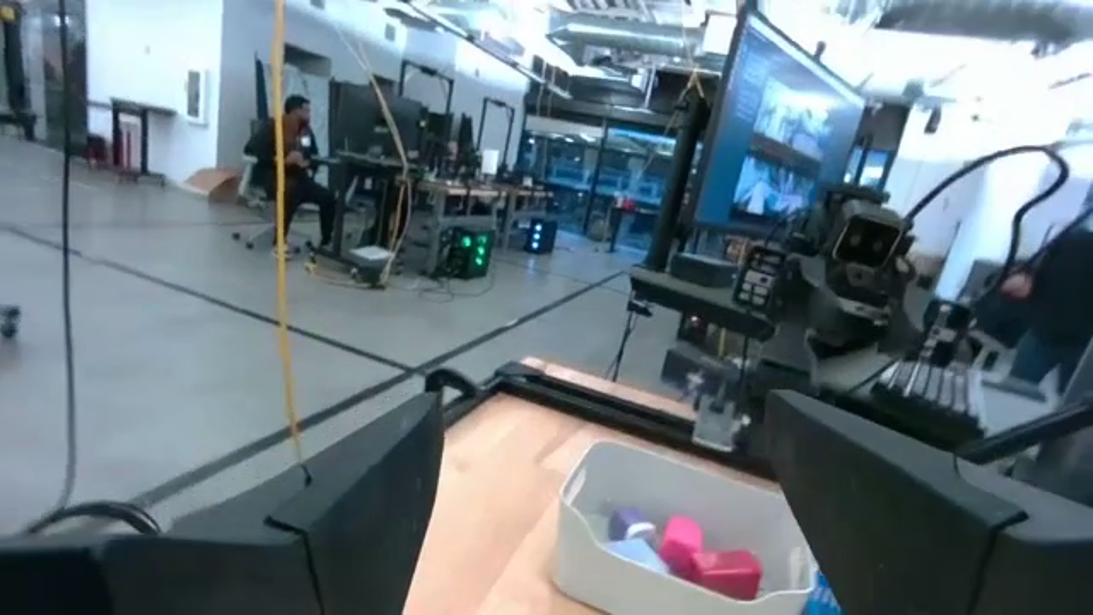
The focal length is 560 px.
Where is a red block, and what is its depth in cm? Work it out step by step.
Position in the image: (726, 571)
Edge pixels: (695, 575), (760, 575)
Apparent span = 760 - 695 = 65 px
True span ~ 5.4 cm
Depth = focal length * true span / apparent span = 560 * 5.4 / 65 = 46.5 cm
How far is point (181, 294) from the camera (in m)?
3.315
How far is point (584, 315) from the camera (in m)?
4.558
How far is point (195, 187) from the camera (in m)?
5.869
